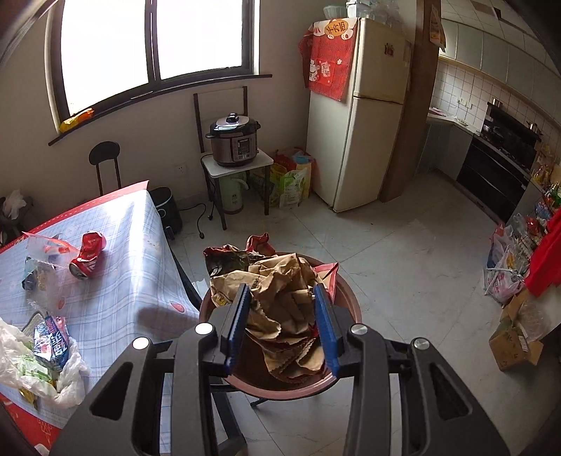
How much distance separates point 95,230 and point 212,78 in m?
1.294

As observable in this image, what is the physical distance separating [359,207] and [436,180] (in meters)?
1.471

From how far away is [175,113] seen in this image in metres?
1.097

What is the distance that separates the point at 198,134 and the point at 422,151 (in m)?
2.088

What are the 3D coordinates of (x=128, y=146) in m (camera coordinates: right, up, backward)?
(-0.969, 0.557, -1.053)

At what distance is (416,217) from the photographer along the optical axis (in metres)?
1.589

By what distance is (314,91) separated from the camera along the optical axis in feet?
3.989

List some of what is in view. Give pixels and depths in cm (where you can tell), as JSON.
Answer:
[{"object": "crushed red can", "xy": [88, 254]}, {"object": "reddish-brown bin", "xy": [345, 298], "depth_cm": 34.6}]

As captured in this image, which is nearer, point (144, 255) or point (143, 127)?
point (144, 255)

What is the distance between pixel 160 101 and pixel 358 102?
1.167 meters

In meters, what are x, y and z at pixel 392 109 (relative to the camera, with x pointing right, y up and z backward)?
(0.740, 0.802, -1.095)

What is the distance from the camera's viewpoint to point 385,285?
1135mm

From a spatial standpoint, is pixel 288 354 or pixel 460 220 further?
pixel 460 220

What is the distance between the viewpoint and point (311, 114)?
4.487ft

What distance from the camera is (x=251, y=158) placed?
3.919ft

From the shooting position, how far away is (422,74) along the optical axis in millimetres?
928

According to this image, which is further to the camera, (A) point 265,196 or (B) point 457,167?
(B) point 457,167

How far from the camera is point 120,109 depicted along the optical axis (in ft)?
2.845
